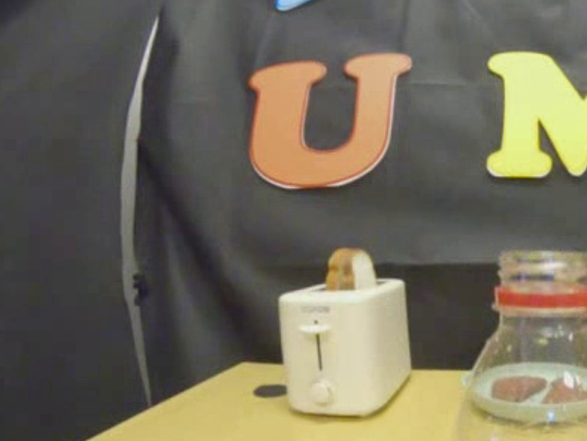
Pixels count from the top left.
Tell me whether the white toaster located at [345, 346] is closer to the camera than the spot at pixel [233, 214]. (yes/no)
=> Yes.
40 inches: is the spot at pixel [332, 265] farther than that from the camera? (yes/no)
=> No.
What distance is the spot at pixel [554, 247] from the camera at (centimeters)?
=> Approximately 71.3 centimeters.
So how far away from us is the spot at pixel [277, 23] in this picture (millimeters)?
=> Approximately 1010 millimeters.
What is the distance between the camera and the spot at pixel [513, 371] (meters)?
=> Approximately 0.124 meters.
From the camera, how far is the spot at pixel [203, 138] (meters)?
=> Approximately 0.983 meters.
